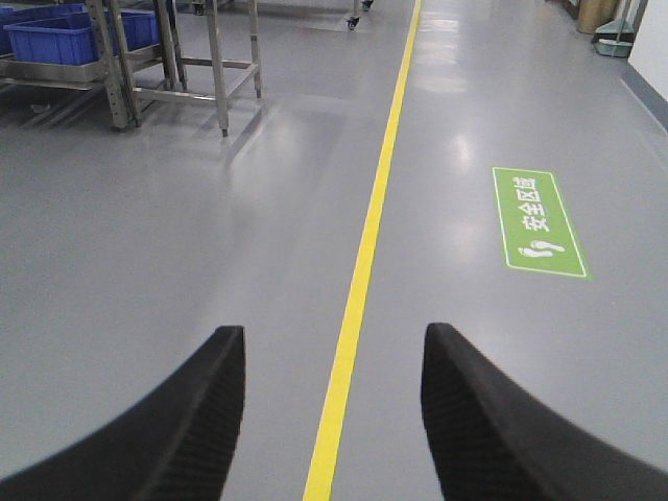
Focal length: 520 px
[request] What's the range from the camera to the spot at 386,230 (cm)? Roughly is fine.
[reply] 183
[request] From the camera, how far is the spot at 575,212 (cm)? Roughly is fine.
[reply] 221
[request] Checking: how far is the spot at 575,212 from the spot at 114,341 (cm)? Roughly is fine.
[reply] 185
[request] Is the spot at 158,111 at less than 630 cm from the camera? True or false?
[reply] True.
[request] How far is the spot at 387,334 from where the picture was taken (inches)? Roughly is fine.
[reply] 55
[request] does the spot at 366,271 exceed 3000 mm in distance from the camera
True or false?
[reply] False.
